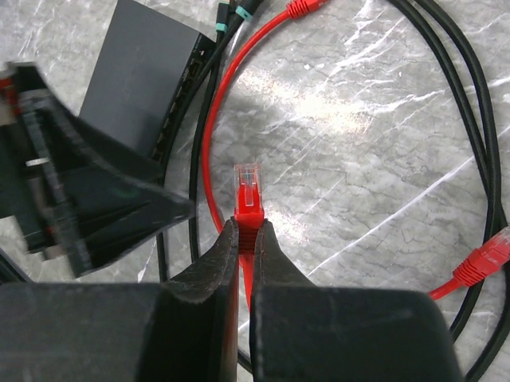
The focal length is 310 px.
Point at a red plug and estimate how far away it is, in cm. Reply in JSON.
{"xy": [486, 260], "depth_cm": 17.7}
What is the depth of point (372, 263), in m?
0.226
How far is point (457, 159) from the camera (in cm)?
20.1
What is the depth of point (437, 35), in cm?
20.1
